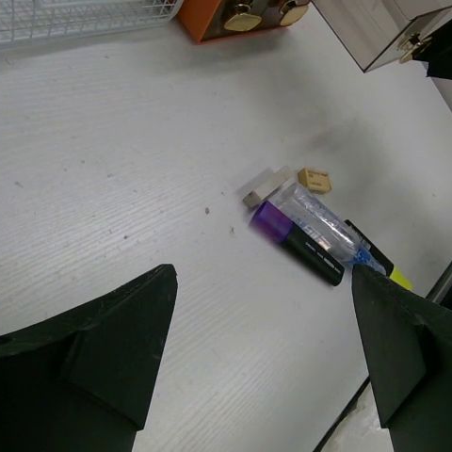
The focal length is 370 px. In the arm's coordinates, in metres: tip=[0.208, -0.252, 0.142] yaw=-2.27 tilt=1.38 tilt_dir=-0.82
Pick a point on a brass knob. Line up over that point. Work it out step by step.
Brass knob: pixel (242, 21)
Where the gripper would land: (158, 329)
Gap right in the image ~ 0.027 m
Gap up in the image ~ 0.292 m
Image right, in the arm's axes = (cos(yaw), sin(yaw)) = (cos(-2.27), sin(-2.27)) = (-0.644, -0.765)
Image up, in the arm's axes = (-sin(yaw), cos(yaw)) = (0.765, -0.644)
Move = gap right * image right + gap up * image up = 0.027 * (-0.644, -0.765) + 0.292 * (0.765, -0.644) = (0.206, -0.209) m
Target = tip + move = (0.208, -0.252) + (0.206, -0.209) = (0.414, -0.461) m
Distance to move = sqrt(0.206**2 + (-0.209)**2) = 0.293 m
Already lined up (within 0.02 m)? 0.293 >= 0.02, so no
